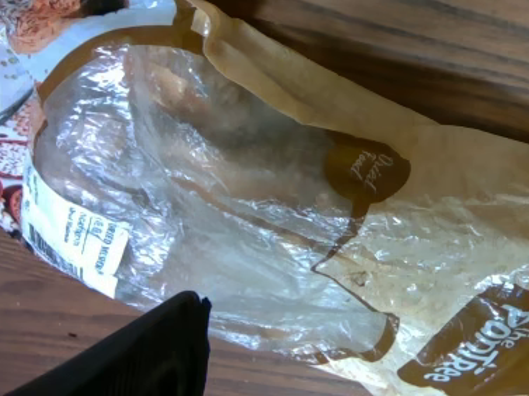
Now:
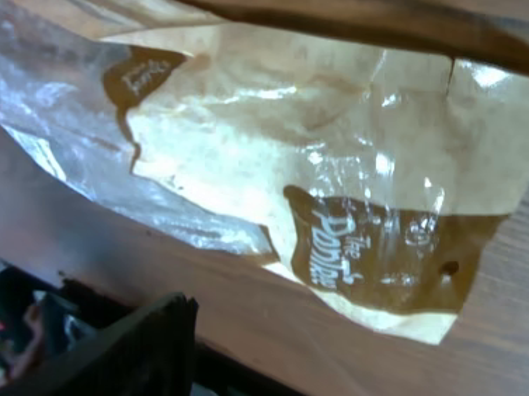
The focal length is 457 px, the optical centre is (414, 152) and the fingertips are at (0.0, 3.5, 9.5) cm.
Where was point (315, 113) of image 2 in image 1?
out of view
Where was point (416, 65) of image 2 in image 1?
out of view
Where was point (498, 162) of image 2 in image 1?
out of view
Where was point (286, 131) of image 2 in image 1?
out of view
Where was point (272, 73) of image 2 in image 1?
[526, 181]
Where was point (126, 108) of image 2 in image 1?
[368, 203]
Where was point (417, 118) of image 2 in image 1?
out of view
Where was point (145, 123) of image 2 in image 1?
[388, 220]
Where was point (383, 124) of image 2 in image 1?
out of view
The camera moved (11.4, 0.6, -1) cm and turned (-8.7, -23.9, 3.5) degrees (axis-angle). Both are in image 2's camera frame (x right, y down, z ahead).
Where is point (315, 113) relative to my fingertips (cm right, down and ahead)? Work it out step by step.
In image 1: out of view, so can't triangulate
Depth by eye: about 10.7 cm
Right of the camera = (x - centre x) * depth / focal length = (315 - 414) * 10.7 / 457 = -2.3 cm
Down from the camera = (y - centre y) * depth / focal length = (113 - 152) * 10.7 / 457 = -0.9 cm
Offset = (right, down, depth) - fingertips = (-2.3, -0.9, 10.7) - (0.0, 3.5, 9.5) = (-2.3, -4.4, 1.2) cm
Is that point where the fingertips would close? no
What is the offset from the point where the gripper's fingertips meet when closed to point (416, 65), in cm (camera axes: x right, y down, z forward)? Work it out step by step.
In image 1: out of view, so can't triangulate
Depth by eye: about 10.2 cm
Right of the camera = (x - centre x) * depth / focal length = (416 - 414) * 10.2 / 457 = 0.0 cm
Down from the camera = (y - centre y) * depth / focal length = (65 - 152) * 10.2 / 457 = -1.9 cm
Offset = (right, down, depth) - fingertips = (0.0, -1.9, 10.2) - (0.0, 3.5, 9.5) = (0.0, -5.4, 0.7) cm
Is that point where the fingertips would close? no
